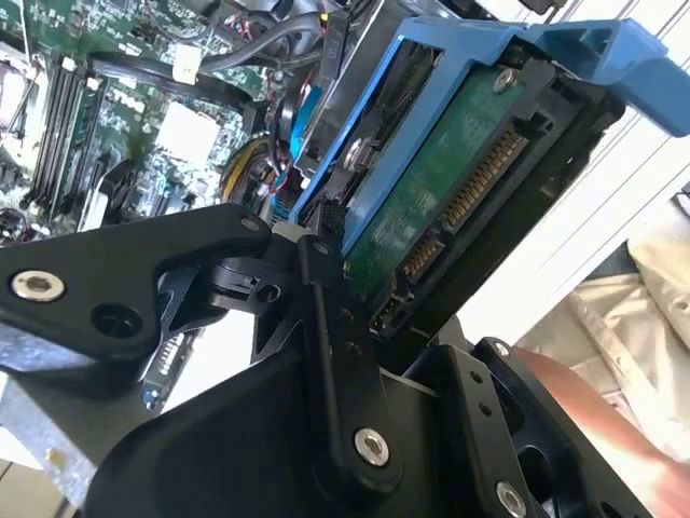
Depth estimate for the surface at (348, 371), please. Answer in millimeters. Around 75 mm
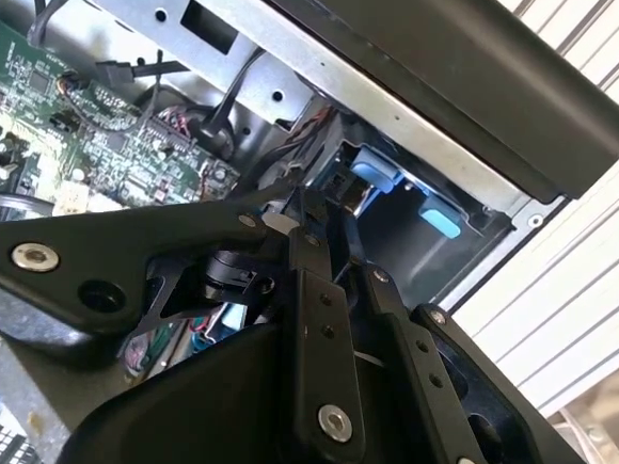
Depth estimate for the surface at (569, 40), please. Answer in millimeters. Around 269 mm
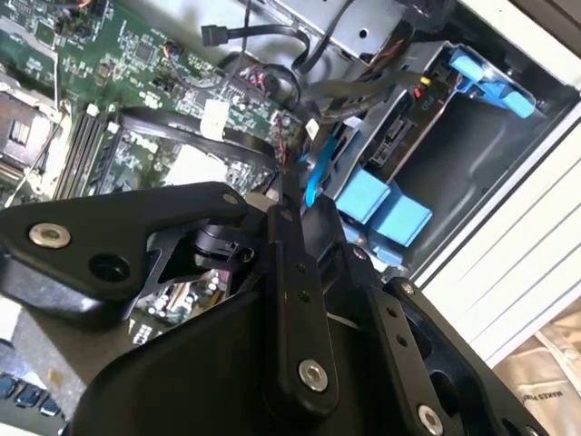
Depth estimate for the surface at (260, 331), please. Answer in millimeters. Around 78 mm
